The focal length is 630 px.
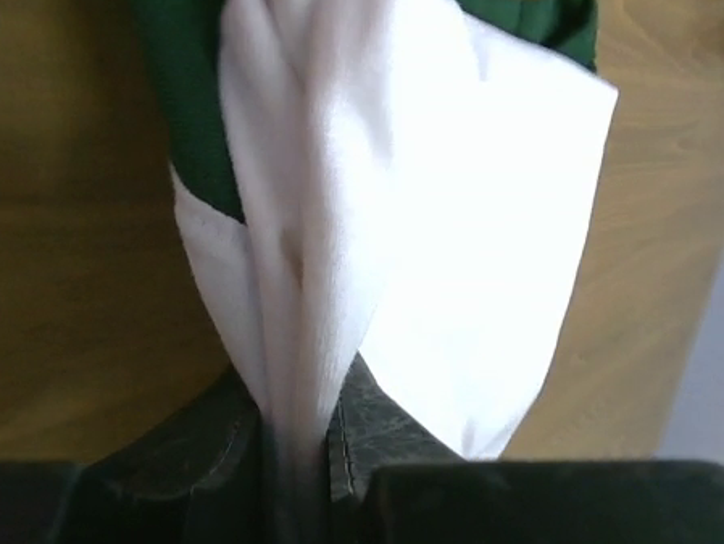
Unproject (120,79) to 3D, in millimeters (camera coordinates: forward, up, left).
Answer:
(135, 42, 53)

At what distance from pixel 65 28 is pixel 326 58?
0.05 m

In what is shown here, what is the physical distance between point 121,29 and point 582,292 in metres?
0.34

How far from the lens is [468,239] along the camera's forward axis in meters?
0.23

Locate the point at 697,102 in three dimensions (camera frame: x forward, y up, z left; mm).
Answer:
(461, 121, -239)

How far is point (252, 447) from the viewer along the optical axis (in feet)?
0.29

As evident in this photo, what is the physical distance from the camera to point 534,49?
24.2cm

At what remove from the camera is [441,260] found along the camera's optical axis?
21.6 centimetres

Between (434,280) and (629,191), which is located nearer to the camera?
(434,280)

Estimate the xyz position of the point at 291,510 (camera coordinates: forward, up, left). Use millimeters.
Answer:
(96, -37, 11)

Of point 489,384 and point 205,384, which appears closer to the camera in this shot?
point 205,384

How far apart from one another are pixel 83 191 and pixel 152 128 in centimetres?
2.2

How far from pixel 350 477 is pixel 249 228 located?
5.8 cm

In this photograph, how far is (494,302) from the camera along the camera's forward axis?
0.26 m

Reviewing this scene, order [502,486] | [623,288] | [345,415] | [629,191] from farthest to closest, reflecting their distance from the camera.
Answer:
[623,288] → [629,191] → [345,415] → [502,486]

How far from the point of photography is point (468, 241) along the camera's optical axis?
0.758ft

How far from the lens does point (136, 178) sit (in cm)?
14.5

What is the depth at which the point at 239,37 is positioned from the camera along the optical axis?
0.11 metres

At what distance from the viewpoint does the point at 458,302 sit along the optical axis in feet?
0.77

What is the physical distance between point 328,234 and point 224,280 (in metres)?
0.02

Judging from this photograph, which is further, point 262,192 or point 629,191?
point 629,191

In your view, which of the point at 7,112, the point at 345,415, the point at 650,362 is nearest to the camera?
the point at 345,415

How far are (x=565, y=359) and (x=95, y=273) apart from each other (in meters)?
0.34
